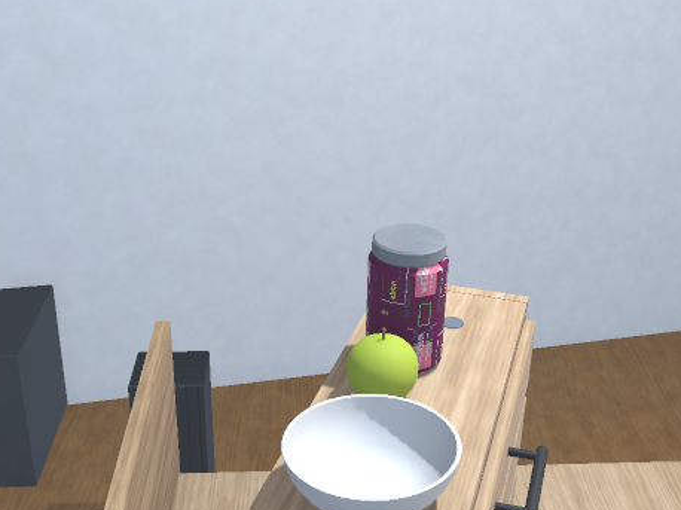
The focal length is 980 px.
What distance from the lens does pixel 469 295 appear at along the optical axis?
3.384 feet

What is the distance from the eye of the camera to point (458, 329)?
3.162ft

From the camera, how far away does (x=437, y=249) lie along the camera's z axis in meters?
0.84

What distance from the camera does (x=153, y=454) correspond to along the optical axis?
1.27 meters

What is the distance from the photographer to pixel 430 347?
873 mm
